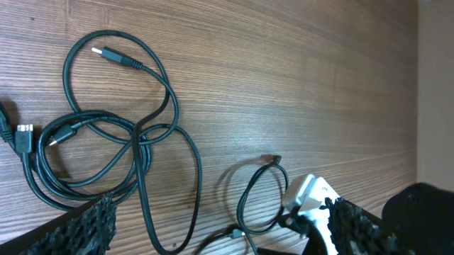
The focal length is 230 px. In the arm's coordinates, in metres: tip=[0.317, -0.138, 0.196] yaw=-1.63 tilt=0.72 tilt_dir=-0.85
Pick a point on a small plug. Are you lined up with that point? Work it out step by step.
Small plug: pixel (108, 52)
Spot straight below the gripper: (132, 159)
Offset right in the picture ~ -0.030 m
Offset up in the picture ~ 0.118 m
Picture right, in the arm's axes = (cos(yaw), sin(yaw)) = (cos(-1.63), sin(-1.63)) = (-0.059, -0.998)
Picture up, in the arm's axes = (-sin(yaw), cos(yaw)) = (0.998, -0.059)
Move = offset right * picture right + offset up * picture up = -0.030 * (-0.059, -0.998) + 0.118 * (0.998, -0.059) = (0.120, 0.023) m
Target = tip + move = (0.317, -0.138) + (0.120, 0.023) = (0.437, -0.115) m
Length of the move = sqrt(0.120**2 + 0.023**2) = 0.122 m
Lined up (within 0.02 m)? 0.122 >= 0.02, so no
